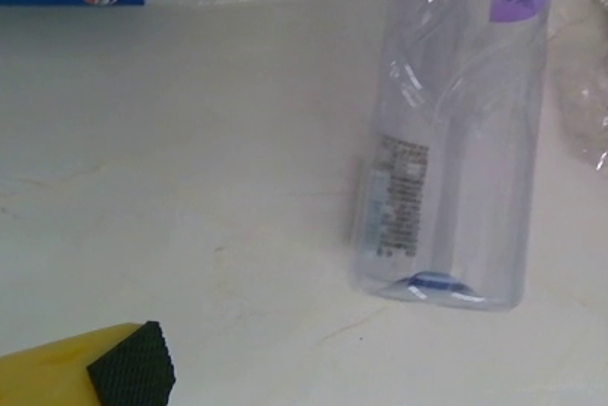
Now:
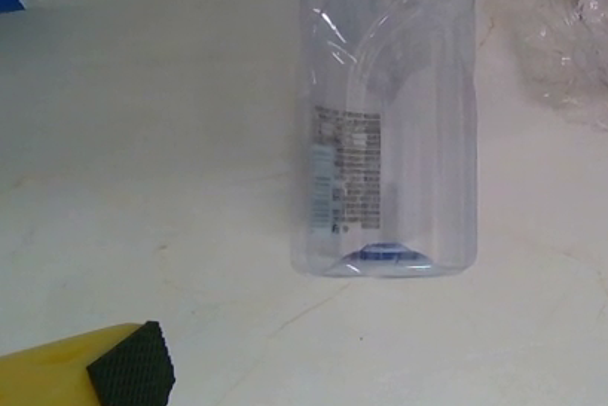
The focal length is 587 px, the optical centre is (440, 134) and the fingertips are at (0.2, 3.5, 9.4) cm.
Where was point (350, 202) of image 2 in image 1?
[396, 228]
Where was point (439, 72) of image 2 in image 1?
[509, 119]
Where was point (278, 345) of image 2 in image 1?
[314, 359]
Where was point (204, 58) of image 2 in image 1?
[284, 74]
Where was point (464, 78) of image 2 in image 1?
[530, 128]
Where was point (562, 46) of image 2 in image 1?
[606, 107]
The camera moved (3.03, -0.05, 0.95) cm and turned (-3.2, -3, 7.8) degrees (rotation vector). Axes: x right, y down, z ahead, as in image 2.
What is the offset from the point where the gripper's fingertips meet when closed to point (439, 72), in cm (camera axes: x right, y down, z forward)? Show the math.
Same point in image 1: (509, 119)
Lens distortion: small
Without the rotation = (509, 119) rotated by (3.2, 3, -7.8) degrees = (536, 75)
Shift in x = 536 - 439 = 97 px
Pixels from centre = 536 - 440 = 96 px
Depth = (focal length * move right - pixels from centre * move ahead) / shift = (587 * 3.03 - 96 * 0.95) / 97 = (1778.61 - 91.2) / 97 = 1687.41 / 97 = 17.4 cm
Right of the camera = (x - centre x) * depth / focal length = (439 - 440) * 17.4 / 587 = 0.0 cm
Down from the camera = (y - centre y) * depth / focal length = (72 - 134) * 17.4 / 587 = -1.8 cm
Offset = (right, down, depth) - fingertips = (0.0, -1.8, 17.4) - (0.2, 3.5, 9.4) = (-0.2, -5.3, 8.0) cm
Between the fingers? no
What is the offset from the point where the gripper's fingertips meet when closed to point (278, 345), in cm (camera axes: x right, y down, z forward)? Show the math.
Same point in image 1: (314, 359)
Lens distortion: small
Without the rotation = (314, 359) rotated by (3.2, 3, -7.8) degrees = (376, 333)
Shift in x = 376 - 278 = 98 px
Pixels from centre = 376 - 440 = -64 px
Depth = (focal length * move right - pixels from centre * move ahead) / shift = (587 * 3.03 - (-64) * 0.95) / 98 = (1778.61 - (-60.8)) / 98 = 1839.41 / 98 = 18.8 cm
Right of the camera = (x - centre x) * depth / focal length = (278 - 440) * 18.8 / 587 = -5.2 cm
Down from the camera = (y - centre y) * depth / focal length = (345 - 134) * 18.8 / 587 = 6.8 cm
Offset = (right, down, depth) - fingertips = (-5.2, 6.8, 18.8) - (0.2, 3.5, 9.4) = (-5.4, 3.3, 9.4) cm
Between the fingers? no
